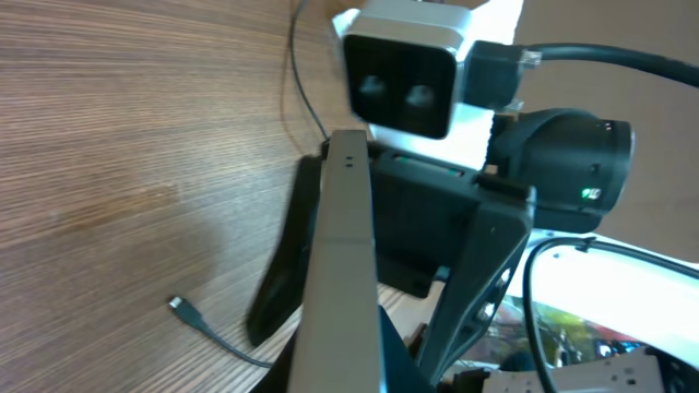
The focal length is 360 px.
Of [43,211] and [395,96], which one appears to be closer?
[395,96]

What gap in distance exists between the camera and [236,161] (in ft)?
1.128

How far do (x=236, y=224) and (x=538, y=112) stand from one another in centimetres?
26.5

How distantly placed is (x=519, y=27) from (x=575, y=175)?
2.302 ft

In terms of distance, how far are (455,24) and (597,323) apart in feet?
0.822

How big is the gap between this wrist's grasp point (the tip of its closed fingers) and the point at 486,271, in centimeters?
5.5

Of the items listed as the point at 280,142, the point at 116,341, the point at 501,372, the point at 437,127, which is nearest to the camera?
the point at 437,127

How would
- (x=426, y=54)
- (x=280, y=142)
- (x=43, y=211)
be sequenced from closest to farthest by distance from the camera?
(x=426, y=54) → (x=43, y=211) → (x=280, y=142)

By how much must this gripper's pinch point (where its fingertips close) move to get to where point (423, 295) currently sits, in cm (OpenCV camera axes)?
(3.8, 1.6, 8.6)

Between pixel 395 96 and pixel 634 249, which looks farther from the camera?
pixel 634 249

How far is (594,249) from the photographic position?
23.5cm

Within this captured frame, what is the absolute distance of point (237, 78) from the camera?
0.355 metres

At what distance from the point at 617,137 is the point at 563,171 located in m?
0.032

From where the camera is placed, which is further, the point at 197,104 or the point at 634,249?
the point at 197,104

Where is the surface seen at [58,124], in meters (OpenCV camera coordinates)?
(-0.194, -0.048, 0.233)

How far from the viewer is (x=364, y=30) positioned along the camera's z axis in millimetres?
119

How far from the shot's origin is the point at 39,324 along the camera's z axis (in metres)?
0.216

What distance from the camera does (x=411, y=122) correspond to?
141mm

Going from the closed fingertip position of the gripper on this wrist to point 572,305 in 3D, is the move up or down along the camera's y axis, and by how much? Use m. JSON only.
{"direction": "down", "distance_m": 0.044}

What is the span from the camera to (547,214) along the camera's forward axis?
22.0cm

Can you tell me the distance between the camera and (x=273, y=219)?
0.375m

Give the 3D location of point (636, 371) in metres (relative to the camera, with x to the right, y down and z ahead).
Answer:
(0.249, 0.151, 0.305)

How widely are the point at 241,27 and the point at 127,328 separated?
297mm

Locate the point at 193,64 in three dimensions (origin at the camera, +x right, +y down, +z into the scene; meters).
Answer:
(-0.141, -0.120, 0.317)

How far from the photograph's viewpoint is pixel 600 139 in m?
0.192

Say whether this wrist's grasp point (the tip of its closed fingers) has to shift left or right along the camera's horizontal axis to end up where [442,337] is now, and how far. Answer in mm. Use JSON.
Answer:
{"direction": "right", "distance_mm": 30}

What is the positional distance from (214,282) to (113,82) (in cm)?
17.8
